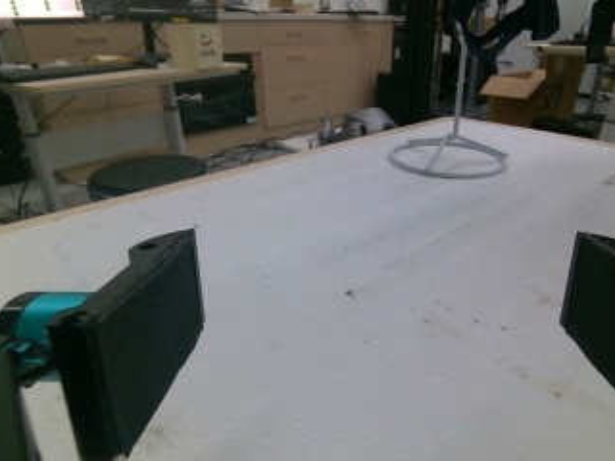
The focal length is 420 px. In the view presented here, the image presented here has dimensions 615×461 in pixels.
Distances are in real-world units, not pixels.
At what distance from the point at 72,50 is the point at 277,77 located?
123.5 cm

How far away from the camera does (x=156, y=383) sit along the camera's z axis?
73 millimetres

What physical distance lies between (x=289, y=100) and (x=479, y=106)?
5.019ft

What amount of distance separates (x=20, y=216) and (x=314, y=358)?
2.051 meters

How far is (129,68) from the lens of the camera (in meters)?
1.501

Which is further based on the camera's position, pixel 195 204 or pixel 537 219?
pixel 195 204

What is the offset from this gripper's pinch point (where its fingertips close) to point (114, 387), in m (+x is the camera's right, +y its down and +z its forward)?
(-0.046, 0.015, -0.050)

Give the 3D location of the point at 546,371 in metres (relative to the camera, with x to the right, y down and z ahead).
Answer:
(0.113, 0.067, 0.189)

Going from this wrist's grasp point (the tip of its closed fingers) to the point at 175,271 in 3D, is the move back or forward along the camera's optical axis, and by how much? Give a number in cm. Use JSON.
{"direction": "back", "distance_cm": 3.1}

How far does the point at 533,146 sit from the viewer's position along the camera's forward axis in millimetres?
529

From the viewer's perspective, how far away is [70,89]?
122.9 centimetres

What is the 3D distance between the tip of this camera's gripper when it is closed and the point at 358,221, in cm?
23.2

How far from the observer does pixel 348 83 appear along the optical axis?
10.612 feet

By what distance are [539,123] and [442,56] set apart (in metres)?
1.448

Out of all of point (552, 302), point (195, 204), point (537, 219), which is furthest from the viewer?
point (195, 204)

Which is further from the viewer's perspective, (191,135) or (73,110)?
(191,135)

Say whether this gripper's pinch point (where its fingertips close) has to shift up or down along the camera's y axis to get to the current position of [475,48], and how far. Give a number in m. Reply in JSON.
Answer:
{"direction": "up", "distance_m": 0.176}

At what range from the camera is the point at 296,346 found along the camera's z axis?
21.5 cm

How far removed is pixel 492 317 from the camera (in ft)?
0.739

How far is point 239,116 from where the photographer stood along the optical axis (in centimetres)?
287.6

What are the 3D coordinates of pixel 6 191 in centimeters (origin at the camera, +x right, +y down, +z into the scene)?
(-149.2, -19.7, 218.6)

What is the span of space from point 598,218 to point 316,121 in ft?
9.752

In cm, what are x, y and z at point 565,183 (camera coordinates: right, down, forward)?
(26.6, -4.9, 40.8)

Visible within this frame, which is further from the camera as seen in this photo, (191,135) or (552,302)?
(191,135)

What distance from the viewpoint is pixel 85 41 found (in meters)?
2.145

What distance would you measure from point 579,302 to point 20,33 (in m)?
2.528

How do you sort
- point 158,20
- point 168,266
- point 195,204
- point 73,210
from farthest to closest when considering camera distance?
1. point 158,20
2. point 73,210
3. point 195,204
4. point 168,266
